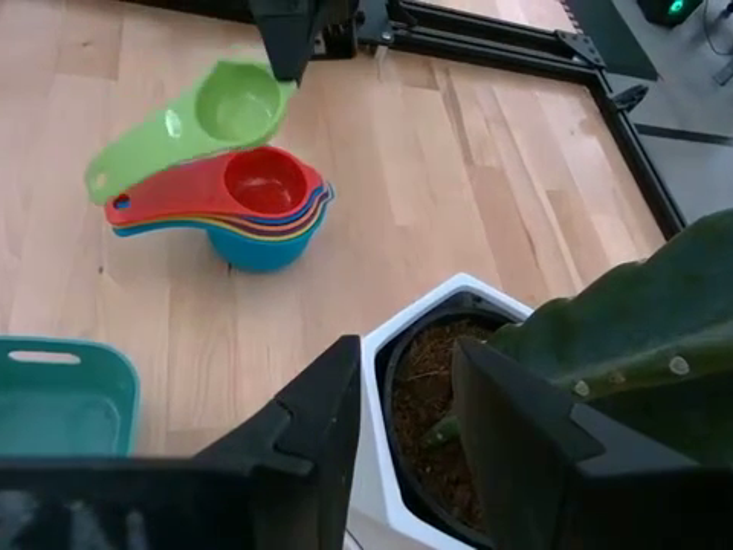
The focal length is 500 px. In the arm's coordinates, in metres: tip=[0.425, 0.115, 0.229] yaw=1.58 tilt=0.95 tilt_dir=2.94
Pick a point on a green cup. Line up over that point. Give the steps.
Green cup: at (199, 113)
Spot straight below the gripper: (273, 500)
Offset right in the picture ~ -0.075 m
Offset up in the picture ~ 0.183 m
Picture right, in the arm's axes = (cos(yaw), sin(yaw)) = (cos(1.58), sin(1.58)) = (-0.009, 1.000)
Picture up, in the arm's axes = (-sin(yaw), cos(yaw)) = (-1.000, -0.009)
Move = offset right * picture right + offset up * picture up = -0.075 * (-0.009, 1.000) + 0.183 * (-1.000, -0.009) = (-0.182, -0.077) m
New position = tip + move = (0.425, 0.115) + (-0.182, -0.077) = (0.243, 0.038) m
Distance to move = sqrt((-0.182)**2 + (-0.077)**2) = 0.198 m
Lined up before the move (within 0.02 m)? 0.198 >= 0.02, so no
